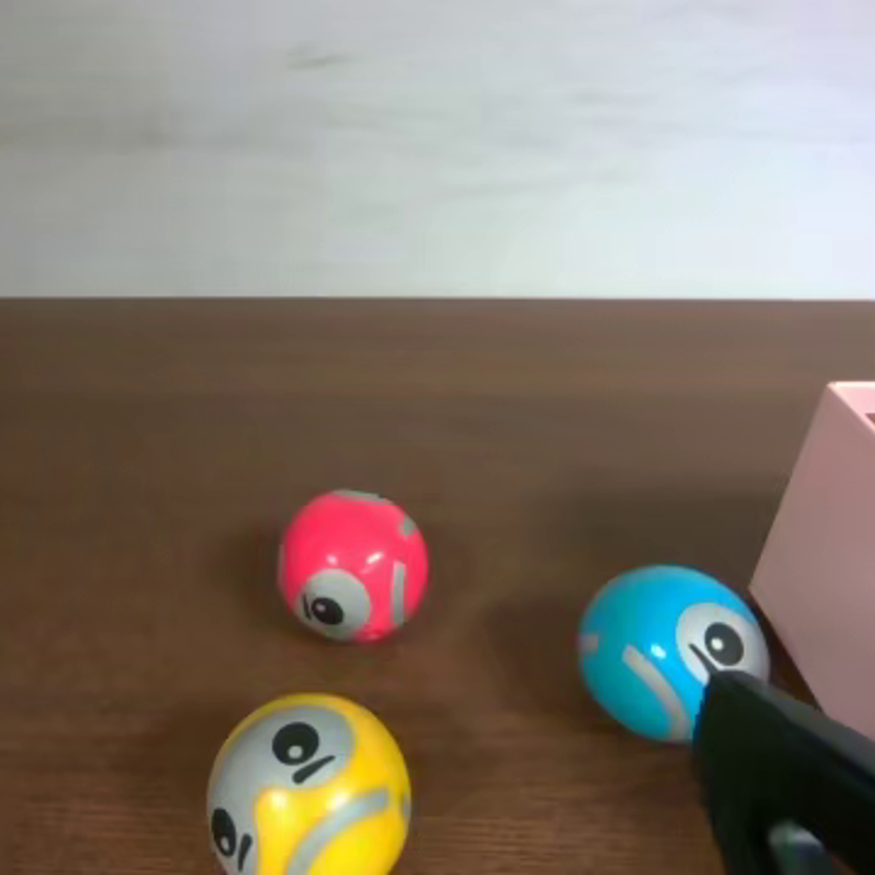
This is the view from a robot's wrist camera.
> Lateral offset, tool tip to the yellow ball @ [312, 786]?
0.004 m to the left
> tcp to the red ball @ [356, 555] along the approach axis, how far
0.171 m
> Tell me which way, left or right, the TCP should go for the red ball @ [356, 555].
right
> In the wrist image, what vertical offset does the yellow ball @ [312, 786] have from the end effector's pointing axis?
0.097 m down
